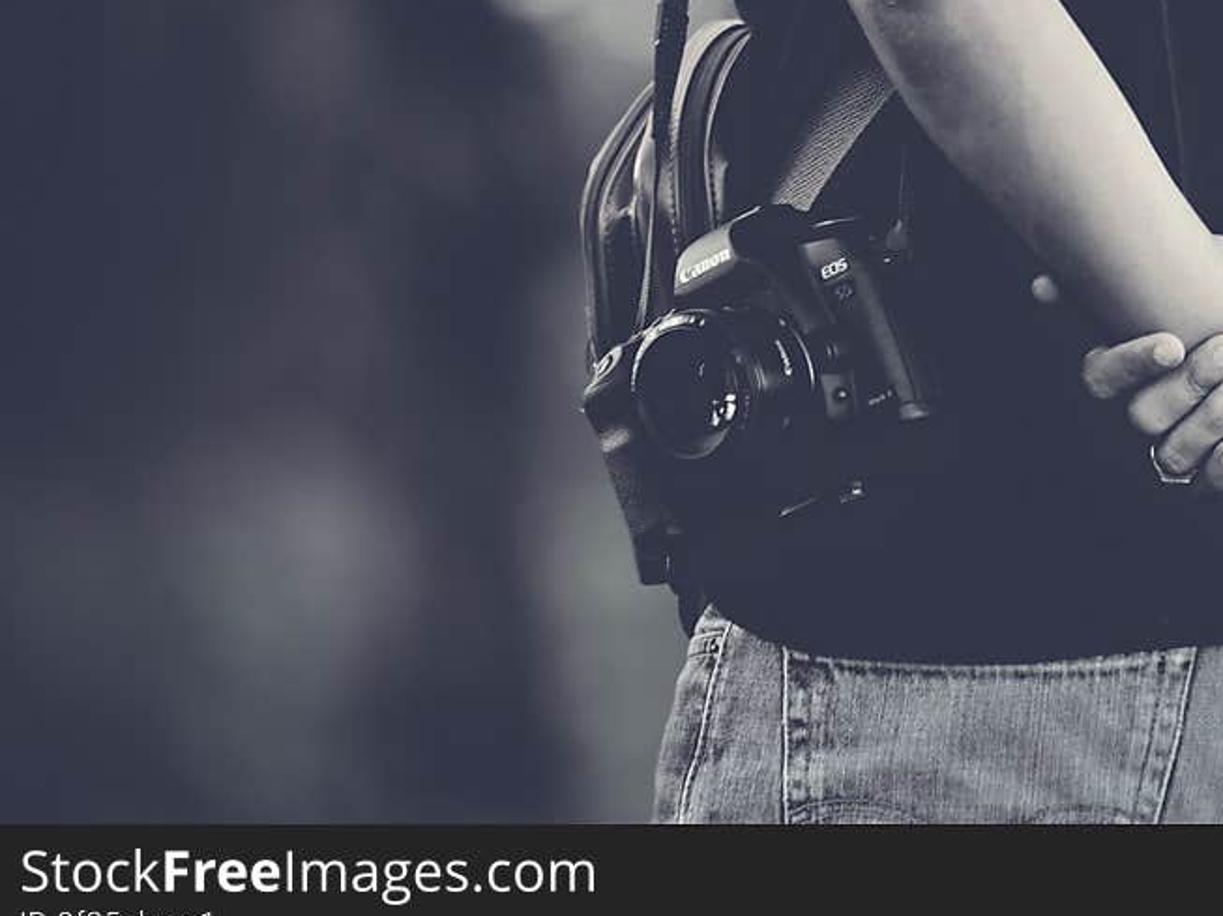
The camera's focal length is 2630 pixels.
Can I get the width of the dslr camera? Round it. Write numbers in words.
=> Sixteen centimetres
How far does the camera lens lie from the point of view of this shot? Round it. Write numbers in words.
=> One hundred twelve centimetres
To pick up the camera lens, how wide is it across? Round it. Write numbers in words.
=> Seven centimetres
